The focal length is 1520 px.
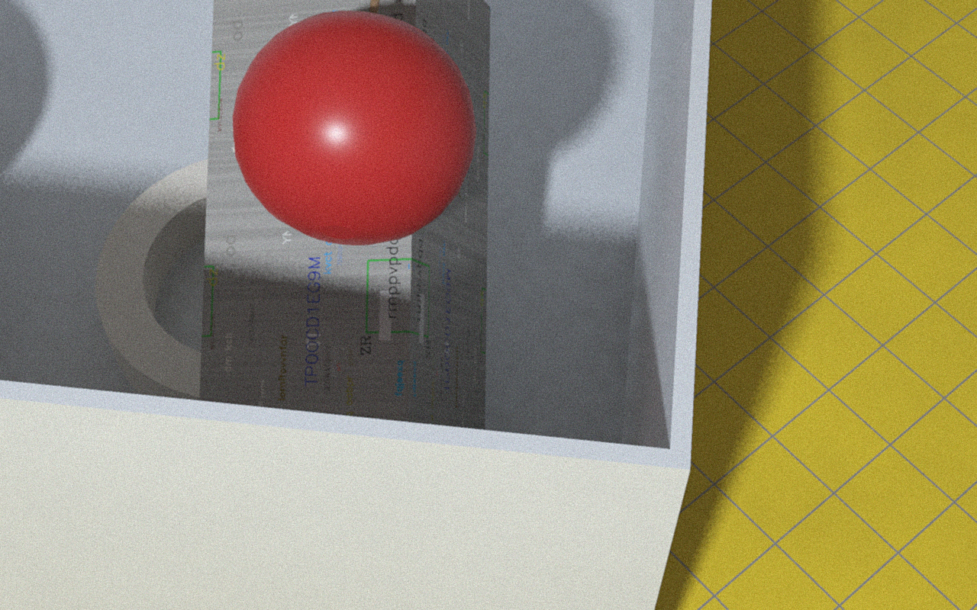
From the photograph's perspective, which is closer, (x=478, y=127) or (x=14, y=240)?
(x=478, y=127)

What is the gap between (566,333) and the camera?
567mm

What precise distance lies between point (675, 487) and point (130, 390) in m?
0.302

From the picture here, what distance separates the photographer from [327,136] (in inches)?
14.71

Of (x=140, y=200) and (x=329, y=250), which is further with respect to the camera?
(x=140, y=200)

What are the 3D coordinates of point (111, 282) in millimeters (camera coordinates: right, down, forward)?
(-137, -8, 549)

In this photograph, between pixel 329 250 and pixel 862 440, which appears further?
pixel 862 440

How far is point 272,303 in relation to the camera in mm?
442

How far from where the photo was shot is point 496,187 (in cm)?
60.4

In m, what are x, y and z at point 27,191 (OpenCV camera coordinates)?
(-0.183, -0.045, 0.602)

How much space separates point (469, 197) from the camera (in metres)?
0.482

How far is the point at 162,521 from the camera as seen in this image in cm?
34.3

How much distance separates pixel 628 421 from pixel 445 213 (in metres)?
0.099

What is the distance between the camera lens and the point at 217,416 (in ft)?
0.983

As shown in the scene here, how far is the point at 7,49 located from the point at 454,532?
0.401 m

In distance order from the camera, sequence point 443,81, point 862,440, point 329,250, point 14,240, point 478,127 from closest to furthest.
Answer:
point 443,81 < point 329,250 < point 478,127 < point 862,440 < point 14,240

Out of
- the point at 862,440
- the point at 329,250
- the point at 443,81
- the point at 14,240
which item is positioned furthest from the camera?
the point at 14,240

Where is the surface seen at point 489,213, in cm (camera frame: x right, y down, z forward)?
(0.0, -3.6, 59.7)

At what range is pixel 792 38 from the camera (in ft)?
2.141

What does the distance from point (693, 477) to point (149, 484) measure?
0.841 feet

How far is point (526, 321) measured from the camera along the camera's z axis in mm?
569

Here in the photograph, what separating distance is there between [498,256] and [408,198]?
201 mm

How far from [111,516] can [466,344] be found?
157 mm
